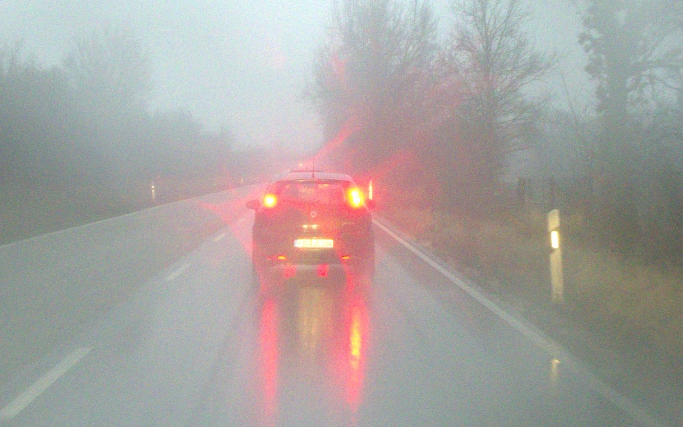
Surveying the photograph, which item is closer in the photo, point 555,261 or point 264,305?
point 555,261

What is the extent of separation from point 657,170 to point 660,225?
989mm

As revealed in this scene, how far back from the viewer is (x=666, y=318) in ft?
50.5

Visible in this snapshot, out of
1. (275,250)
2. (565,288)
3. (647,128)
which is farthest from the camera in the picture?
(647,128)

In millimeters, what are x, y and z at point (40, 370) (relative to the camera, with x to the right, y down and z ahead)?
(-2298, 1192, 12513)

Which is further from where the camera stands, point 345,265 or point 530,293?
point 345,265

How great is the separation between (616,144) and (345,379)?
9.90 m

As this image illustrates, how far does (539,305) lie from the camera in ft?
60.2

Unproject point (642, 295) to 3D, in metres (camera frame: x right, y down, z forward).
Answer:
(3.21, 0.87, 17.52)

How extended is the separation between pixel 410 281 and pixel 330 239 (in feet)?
3.83

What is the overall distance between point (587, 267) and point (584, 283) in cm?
19

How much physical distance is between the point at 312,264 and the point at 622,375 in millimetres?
9315

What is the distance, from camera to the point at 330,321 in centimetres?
2124

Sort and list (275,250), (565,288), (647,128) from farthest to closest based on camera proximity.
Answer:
1. (647,128)
2. (275,250)
3. (565,288)

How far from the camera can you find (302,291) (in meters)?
21.2

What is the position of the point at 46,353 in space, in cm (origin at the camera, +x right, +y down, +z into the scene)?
(-238, 112, 1321)

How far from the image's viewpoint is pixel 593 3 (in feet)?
93.4

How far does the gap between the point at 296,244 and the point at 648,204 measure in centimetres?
911

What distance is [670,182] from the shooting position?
27.3 metres

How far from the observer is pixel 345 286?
21168 mm

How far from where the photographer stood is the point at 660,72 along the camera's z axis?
2787 cm

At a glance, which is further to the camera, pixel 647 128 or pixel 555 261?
pixel 647 128

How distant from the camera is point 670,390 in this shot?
1190 cm
